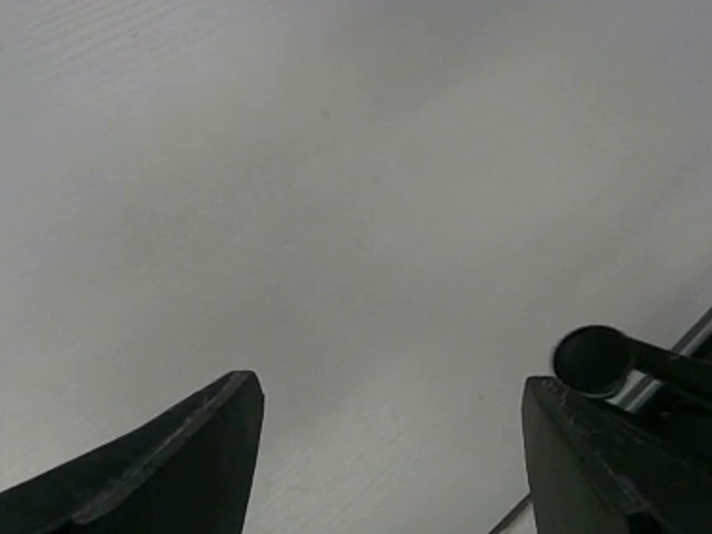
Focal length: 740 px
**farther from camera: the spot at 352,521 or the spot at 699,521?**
spot at 352,521

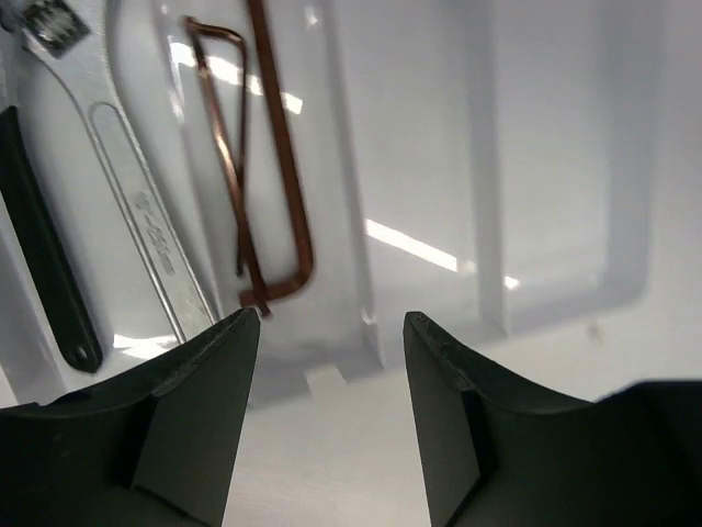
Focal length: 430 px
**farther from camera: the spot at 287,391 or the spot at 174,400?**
spot at 287,391

